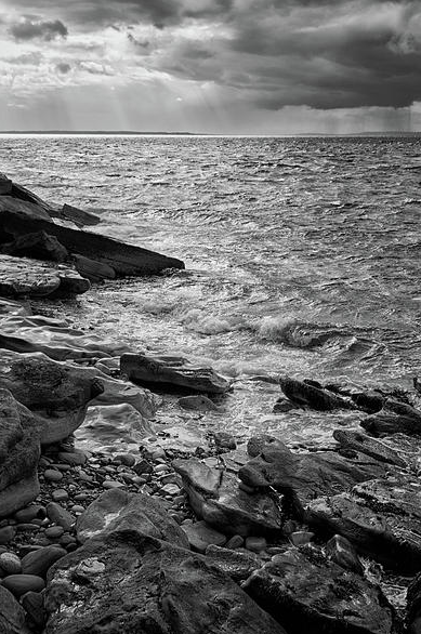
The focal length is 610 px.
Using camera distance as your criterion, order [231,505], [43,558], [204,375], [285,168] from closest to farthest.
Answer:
[43,558]
[231,505]
[204,375]
[285,168]

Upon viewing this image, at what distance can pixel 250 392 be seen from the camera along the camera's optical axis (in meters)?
9.84

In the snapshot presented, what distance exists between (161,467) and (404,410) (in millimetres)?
3986

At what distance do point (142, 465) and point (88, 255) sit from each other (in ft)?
43.9

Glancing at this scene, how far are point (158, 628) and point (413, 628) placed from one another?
189 centimetres

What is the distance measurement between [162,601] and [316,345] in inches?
369

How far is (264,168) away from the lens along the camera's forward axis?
6696 cm

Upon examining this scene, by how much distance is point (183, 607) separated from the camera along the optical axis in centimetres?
376

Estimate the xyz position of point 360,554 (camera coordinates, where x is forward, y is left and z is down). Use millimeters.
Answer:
(5442, -1325, 2088)

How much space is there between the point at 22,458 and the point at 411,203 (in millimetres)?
34238

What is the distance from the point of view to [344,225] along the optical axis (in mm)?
28661

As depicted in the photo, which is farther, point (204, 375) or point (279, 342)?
point (279, 342)

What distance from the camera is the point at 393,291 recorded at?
17108 mm

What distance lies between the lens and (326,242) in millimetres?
24545

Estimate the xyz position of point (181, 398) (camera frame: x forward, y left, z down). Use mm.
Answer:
(9135, 436, 1215)

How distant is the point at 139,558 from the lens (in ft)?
13.8

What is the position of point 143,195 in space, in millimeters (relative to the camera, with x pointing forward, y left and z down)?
(41153, 4568, -8305)

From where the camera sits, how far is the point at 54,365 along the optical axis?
280 inches

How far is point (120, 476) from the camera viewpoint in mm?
6287

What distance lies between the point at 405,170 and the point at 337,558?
62.0 metres

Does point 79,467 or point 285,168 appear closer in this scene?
point 79,467

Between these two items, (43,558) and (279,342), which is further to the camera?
(279,342)

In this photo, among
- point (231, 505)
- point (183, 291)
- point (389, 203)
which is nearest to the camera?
point (231, 505)
